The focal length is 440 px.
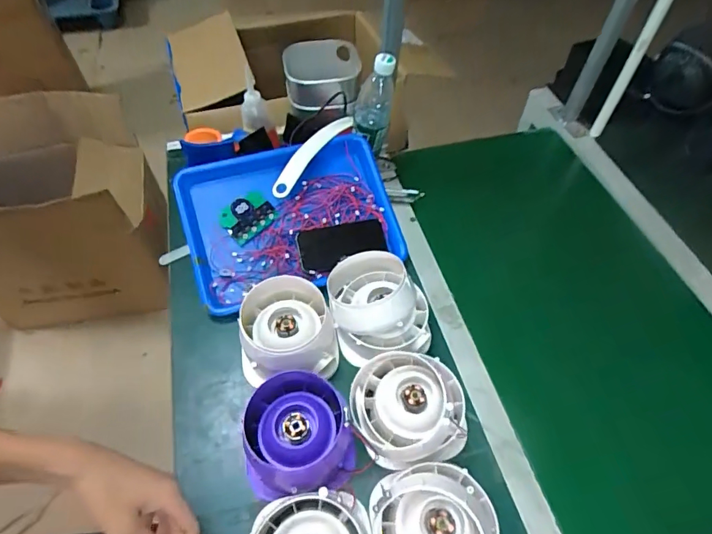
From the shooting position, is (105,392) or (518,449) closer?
(518,449)

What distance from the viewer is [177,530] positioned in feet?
1.42

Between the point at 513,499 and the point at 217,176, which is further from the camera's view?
the point at 217,176

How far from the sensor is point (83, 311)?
57.19 inches

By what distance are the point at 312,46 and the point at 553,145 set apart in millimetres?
561

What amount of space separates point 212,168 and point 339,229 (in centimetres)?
23.3

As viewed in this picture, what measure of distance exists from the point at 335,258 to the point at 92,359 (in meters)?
1.26

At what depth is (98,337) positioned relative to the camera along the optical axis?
1.54 meters

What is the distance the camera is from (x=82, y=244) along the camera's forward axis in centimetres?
116.4

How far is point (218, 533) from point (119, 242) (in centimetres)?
89.2

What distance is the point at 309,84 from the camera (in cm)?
78.6

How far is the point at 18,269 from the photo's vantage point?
47.75 inches

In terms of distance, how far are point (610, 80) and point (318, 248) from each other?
0.67 meters

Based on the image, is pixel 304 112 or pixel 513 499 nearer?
pixel 513 499

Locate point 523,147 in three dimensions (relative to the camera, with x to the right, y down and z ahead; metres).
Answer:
(0.366, -0.261, 0.972)

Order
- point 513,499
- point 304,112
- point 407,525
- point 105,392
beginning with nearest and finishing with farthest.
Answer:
point 407,525 < point 513,499 < point 304,112 < point 105,392

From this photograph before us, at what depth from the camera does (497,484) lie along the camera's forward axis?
0.55m

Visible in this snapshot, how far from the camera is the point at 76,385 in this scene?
151.5cm

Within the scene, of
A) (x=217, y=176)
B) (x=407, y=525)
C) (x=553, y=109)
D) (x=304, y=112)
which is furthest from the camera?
(x=553, y=109)

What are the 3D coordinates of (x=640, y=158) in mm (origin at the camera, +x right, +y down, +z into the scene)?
(569, -216, 887)

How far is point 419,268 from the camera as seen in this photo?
28.87 inches

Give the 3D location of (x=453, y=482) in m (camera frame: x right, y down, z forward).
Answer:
(0.107, 0.238, 0.490)

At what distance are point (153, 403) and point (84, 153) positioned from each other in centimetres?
86.2
